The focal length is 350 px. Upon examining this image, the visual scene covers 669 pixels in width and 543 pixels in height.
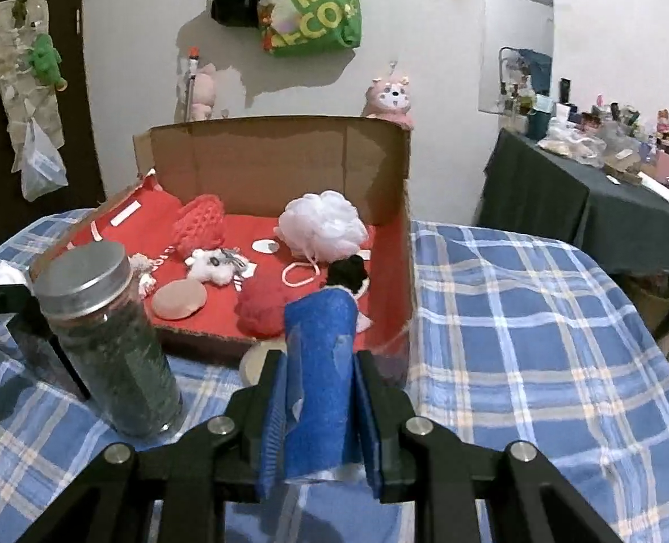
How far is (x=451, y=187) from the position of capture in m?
1.291

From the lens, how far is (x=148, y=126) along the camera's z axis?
1281mm

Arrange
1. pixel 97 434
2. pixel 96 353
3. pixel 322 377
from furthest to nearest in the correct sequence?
pixel 97 434 → pixel 96 353 → pixel 322 377

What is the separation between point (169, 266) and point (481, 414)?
0.334 m

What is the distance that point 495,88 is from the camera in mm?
1048

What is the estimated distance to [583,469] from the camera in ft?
0.509

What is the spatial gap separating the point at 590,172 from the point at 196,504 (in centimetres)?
100.2

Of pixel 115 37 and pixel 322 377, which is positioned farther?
pixel 115 37

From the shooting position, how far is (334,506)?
0.162 meters

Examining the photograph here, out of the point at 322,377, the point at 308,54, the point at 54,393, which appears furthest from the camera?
the point at 308,54

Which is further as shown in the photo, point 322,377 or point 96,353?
point 96,353

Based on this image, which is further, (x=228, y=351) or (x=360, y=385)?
(x=228, y=351)

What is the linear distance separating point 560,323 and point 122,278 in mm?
351

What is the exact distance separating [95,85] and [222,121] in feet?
4.684

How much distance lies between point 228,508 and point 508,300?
0.975 feet

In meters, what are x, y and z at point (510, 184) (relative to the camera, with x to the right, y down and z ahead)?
(0.587, -0.287, 1.024)

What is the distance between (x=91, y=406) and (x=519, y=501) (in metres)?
0.274

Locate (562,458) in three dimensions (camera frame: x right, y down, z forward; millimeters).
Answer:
(153, 123, 170)

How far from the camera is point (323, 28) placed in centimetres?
90.3

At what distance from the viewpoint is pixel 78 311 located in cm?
12.6

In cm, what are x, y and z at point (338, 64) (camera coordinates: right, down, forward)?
(2.2, -73.9, 108.6)

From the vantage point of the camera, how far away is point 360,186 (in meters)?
0.417

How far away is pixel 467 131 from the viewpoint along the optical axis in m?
1.159
